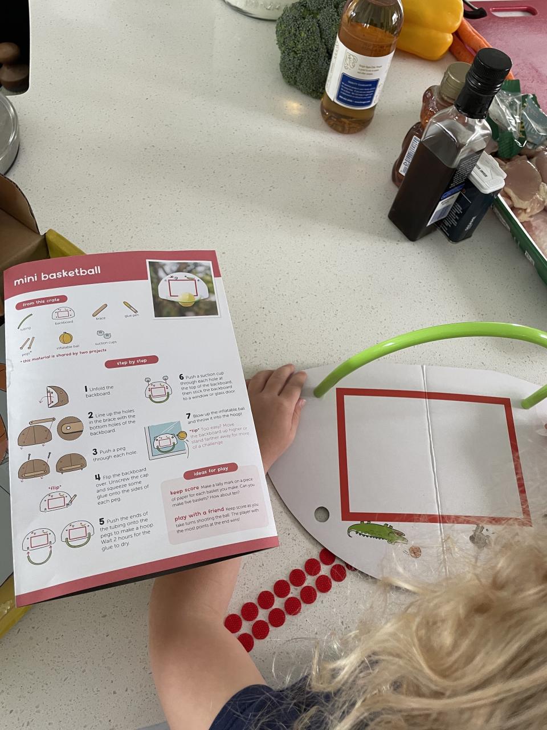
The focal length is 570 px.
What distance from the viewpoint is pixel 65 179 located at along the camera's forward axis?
0.73m

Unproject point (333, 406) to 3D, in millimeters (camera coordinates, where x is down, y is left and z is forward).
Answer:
(45, -65, 622)

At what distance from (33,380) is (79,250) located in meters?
0.17

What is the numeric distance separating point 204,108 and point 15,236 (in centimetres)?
40

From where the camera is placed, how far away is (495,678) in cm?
35

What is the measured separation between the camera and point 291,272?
2.36 ft

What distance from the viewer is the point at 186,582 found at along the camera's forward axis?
0.50 meters

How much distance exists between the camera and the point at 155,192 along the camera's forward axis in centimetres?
74

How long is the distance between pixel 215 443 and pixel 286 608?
0.55ft

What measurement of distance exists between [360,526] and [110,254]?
353 millimetres

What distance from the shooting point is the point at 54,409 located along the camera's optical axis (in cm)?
46

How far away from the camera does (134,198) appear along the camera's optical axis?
734 mm

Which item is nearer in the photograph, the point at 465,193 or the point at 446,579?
the point at 446,579

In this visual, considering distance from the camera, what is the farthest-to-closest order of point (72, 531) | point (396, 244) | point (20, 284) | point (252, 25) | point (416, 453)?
point (252, 25), point (396, 244), point (416, 453), point (20, 284), point (72, 531)

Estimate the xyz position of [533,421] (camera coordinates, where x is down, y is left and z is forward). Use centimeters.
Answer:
(6, -30, 65)

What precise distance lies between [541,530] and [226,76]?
76 centimetres

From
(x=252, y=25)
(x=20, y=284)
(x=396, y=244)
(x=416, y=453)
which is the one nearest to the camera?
(x=20, y=284)

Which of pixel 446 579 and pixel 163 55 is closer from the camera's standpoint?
pixel 446 579

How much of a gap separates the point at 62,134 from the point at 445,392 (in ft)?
1.97

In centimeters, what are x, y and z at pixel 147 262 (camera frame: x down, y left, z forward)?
(-10, 12, 54)

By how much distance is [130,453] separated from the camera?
456mm

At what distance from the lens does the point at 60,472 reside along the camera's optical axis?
1.44 ft

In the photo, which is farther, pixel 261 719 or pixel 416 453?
pixel 416 453
